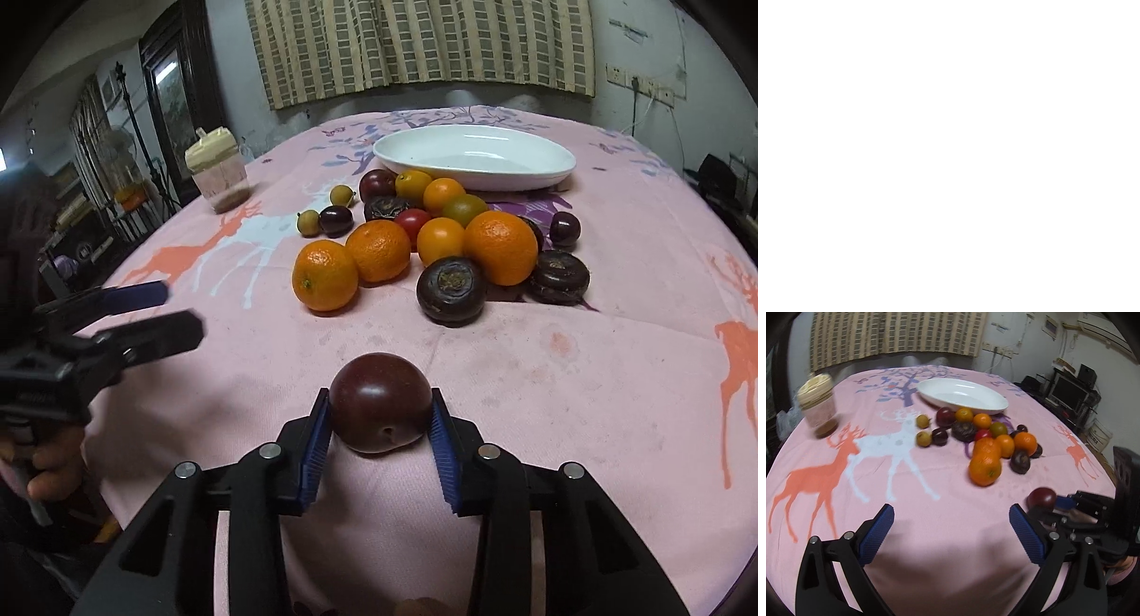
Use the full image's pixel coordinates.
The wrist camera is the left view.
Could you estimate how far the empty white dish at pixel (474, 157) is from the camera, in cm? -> 33.7
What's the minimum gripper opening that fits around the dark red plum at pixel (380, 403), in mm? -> 37
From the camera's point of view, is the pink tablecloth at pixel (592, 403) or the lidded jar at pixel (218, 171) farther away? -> lidded jar
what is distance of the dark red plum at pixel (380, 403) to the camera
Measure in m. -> 0.096
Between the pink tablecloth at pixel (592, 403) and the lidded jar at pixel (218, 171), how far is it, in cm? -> 46.2
